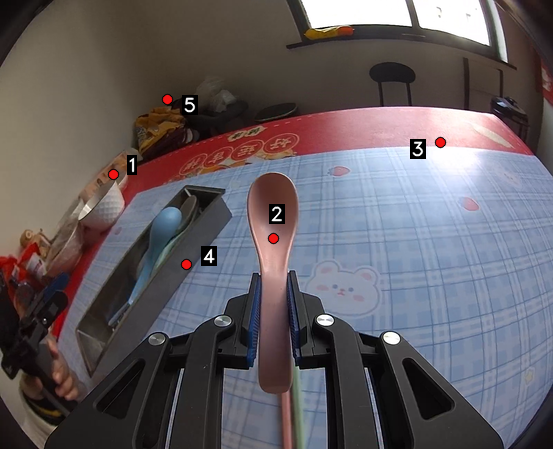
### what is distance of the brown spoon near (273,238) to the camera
Somewhere near 0.137 m.

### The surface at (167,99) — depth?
I'd say 1.020 m.

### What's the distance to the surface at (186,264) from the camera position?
Estimated at 0.230 m.

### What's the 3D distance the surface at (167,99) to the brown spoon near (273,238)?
I'd say 1.362 m.

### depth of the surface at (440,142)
The depth is 0.252 m.

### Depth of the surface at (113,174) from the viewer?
The camera is 0.634 m from the surface at (113,174).

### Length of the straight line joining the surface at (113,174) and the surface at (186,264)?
0.699 m

